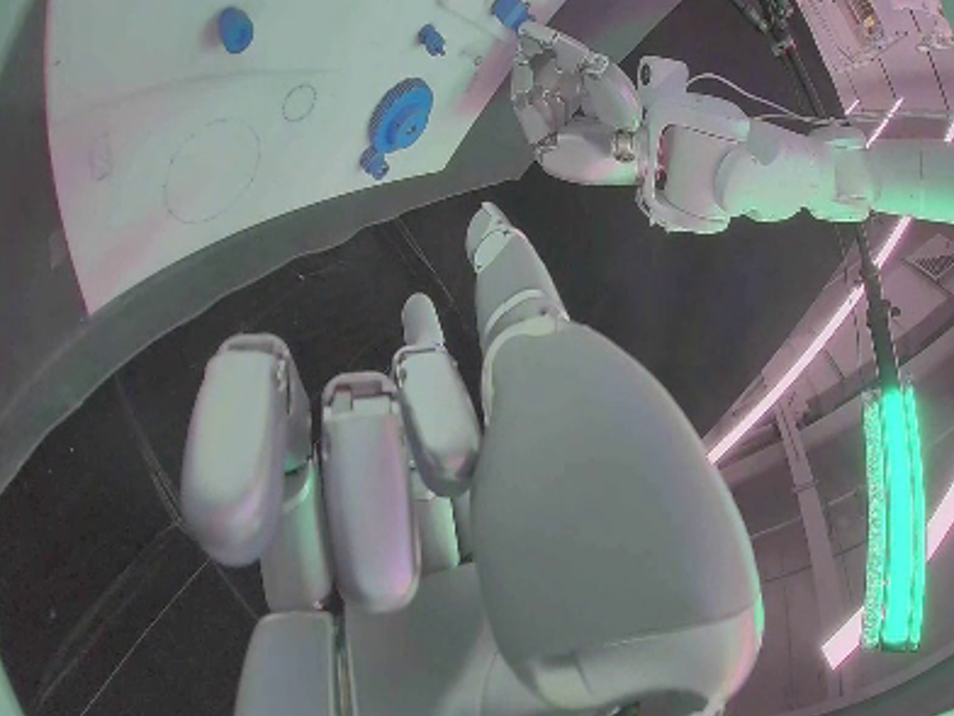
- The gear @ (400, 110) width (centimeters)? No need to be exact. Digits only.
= 6
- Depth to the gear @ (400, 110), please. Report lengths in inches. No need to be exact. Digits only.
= 9
